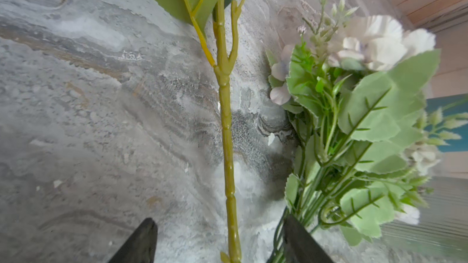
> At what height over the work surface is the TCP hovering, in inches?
1.9 inches
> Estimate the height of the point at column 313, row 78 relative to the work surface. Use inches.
1.9 inches
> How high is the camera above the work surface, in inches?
5.3 inches
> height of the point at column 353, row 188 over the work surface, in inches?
1.9 inches
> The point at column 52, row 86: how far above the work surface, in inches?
0.0 inches
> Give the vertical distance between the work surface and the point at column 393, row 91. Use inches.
3.5 inches
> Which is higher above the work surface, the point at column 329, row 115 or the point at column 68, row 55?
The point at column 329, row 115
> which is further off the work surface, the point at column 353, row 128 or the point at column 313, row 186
The point at column 353, row 128
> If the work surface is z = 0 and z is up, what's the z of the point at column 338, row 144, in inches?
2.1 inches
